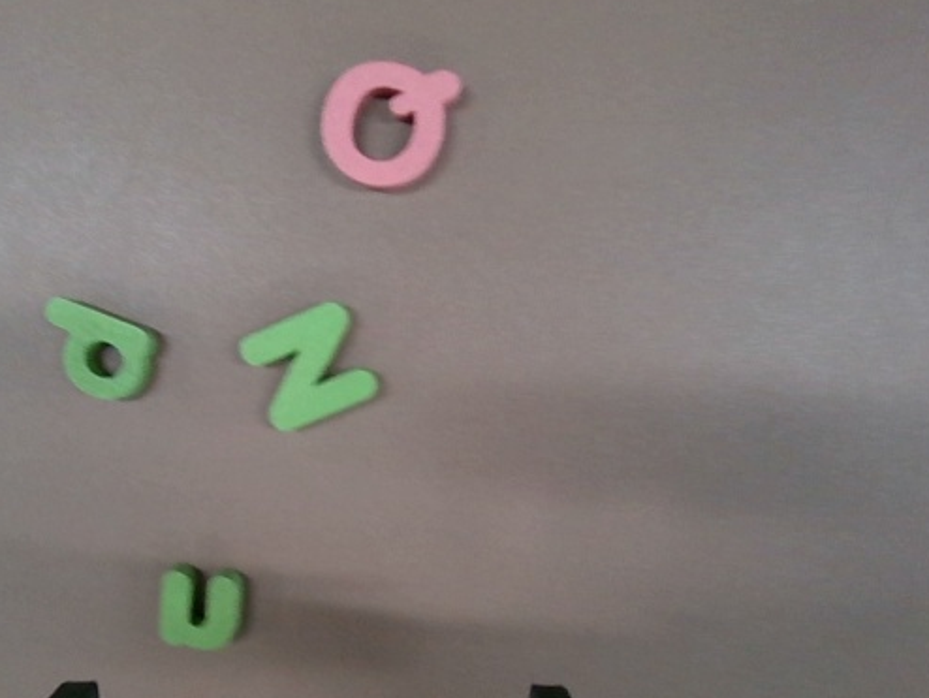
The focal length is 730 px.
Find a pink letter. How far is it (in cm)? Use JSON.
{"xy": [418, 95], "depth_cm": 19.3}
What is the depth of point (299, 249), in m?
0.210
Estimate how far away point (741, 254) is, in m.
0.201
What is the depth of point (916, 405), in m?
0.204
